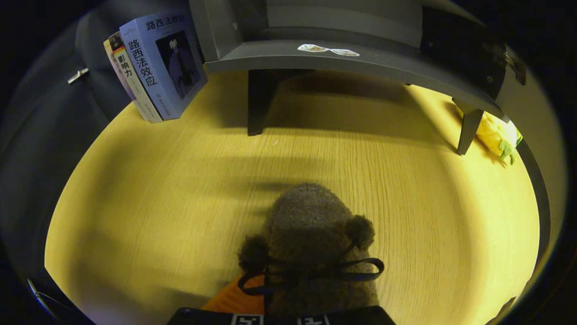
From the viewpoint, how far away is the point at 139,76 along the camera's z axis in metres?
0.206

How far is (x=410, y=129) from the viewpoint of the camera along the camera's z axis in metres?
0.267

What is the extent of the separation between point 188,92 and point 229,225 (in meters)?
0.290

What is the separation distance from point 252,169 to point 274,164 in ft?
0.085

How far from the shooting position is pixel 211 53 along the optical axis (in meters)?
0.137

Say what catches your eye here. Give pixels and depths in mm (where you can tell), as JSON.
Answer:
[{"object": "fuzzy brown shoe", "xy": [312, 230]}, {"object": "dark booth wall", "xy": [48, 123]}, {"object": "light wooden tabletop", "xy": [144, 213], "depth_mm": 180}, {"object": "yellow-green soft toy", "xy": [497, 135]}, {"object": "grey shoe cabinet", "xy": [348, 59], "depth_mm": 138}]

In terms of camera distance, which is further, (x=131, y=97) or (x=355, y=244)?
(x=131, y=97)

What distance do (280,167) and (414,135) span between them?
0.709ft

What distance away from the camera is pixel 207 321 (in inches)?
2.00

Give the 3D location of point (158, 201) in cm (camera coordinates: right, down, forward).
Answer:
(-15.2, 4.8, 19.0)

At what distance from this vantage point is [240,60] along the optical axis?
0.144 m

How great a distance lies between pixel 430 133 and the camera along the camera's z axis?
266 millimetres

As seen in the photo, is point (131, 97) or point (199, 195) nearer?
point (199, 195)

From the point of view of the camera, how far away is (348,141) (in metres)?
0.244

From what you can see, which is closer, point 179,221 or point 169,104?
point 179,221

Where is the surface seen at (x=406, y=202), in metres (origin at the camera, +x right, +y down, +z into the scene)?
(0.134, 0.047, 0.190)

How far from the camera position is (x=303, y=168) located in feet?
0.713

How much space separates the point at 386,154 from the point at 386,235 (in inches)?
4.61
